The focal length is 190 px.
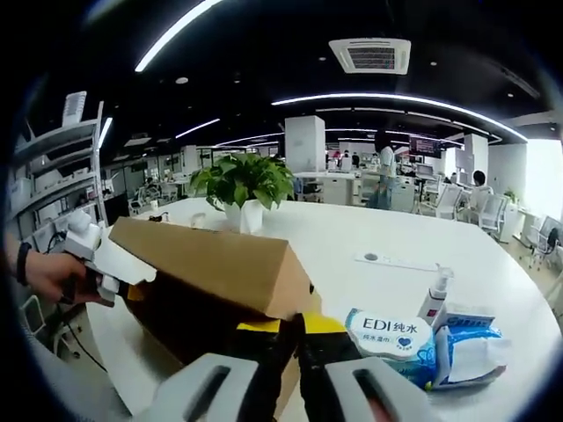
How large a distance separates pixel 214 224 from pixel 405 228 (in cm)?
84.8

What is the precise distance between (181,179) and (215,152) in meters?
1.845

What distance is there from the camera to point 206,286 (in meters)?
0.089

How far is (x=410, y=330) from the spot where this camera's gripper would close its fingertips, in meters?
0.160

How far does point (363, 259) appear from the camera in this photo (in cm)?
47.5

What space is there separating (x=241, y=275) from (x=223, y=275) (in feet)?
0.036

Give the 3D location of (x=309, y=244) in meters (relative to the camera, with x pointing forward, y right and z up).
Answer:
(0.582, 0.054, -0.059)

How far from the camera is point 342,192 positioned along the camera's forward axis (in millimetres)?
3102

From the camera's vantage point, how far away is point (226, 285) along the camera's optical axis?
0.289ft

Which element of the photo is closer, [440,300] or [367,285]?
[440,300]

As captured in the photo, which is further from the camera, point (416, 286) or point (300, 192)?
point (300, 192)

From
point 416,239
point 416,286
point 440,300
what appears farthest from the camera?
point 416,239

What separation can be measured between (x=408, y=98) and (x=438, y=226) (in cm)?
384.6

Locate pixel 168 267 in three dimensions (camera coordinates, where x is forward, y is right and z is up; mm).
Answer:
(102, -83, -28)

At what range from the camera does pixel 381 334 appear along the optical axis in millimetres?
177

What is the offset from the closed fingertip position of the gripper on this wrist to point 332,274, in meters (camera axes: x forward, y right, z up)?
(0.294, 0.083, -0.059)

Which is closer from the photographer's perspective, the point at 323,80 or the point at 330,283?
the point at 330,283

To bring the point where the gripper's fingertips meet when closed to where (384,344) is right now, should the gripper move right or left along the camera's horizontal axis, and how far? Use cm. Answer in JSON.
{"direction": "right", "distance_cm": 9.5}

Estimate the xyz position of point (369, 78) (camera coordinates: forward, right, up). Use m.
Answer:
(2.478, 1.469, 2.828)

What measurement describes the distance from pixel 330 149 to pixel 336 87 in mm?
2683

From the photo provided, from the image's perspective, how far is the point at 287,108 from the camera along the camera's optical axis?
450.7cm

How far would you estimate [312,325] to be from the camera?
0.088m

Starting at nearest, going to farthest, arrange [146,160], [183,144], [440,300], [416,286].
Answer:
[440,300], [416,286], [146,160], [183,144]

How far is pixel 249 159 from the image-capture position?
582 millimetres

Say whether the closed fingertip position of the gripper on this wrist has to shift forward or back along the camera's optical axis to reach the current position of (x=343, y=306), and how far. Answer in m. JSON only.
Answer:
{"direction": "forward", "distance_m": 0.190}

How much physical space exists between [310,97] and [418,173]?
2.773 meters

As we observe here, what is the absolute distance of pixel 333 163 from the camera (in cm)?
544.6
